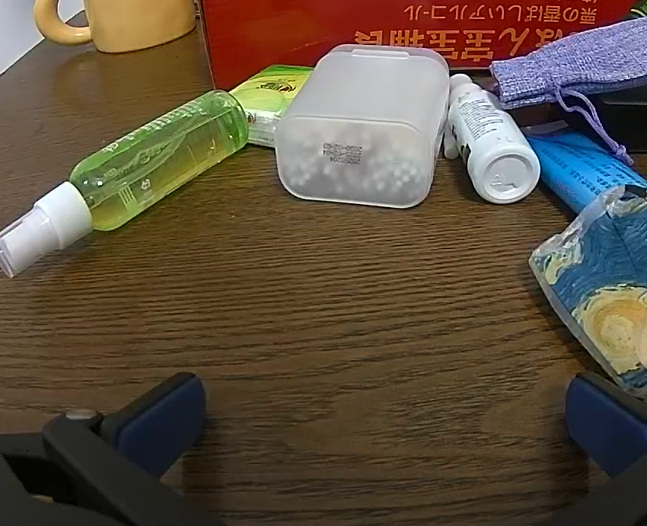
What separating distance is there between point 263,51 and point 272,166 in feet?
0.32

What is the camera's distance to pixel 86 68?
40.7 centimetres

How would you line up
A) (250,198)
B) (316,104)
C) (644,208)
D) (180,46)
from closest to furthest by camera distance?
(644,208) < (316,104) < (250,198) < (180,46)

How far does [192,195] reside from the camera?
0.25 metres

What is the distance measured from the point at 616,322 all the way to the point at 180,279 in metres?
0.15

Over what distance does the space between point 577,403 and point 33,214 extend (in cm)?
19.6

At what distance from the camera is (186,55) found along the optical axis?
40.0 cm

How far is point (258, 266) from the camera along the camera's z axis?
0.21 meters

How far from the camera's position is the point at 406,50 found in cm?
25.2

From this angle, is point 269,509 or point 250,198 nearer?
point 269,509

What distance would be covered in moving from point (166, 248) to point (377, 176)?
0.09 metres

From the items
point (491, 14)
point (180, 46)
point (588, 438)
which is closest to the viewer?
point (588, 438)

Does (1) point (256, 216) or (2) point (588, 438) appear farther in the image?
(1) point (256, 216)

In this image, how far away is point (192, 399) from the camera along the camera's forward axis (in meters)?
0.14

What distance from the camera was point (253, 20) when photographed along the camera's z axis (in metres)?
0.30

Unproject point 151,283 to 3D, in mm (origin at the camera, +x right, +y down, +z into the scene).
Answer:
(-64, 8, 204)

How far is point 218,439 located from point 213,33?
0.790 ft

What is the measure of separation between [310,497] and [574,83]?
0.637 ft

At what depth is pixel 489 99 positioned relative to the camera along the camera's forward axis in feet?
0.79

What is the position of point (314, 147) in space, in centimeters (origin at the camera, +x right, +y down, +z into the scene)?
(-0.4, -4.5, 22.0)

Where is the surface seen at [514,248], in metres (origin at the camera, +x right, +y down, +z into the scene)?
(0.071, -0.005, 0.204)

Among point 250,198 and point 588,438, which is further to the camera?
point 250,198

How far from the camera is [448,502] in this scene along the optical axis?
0.433 ft
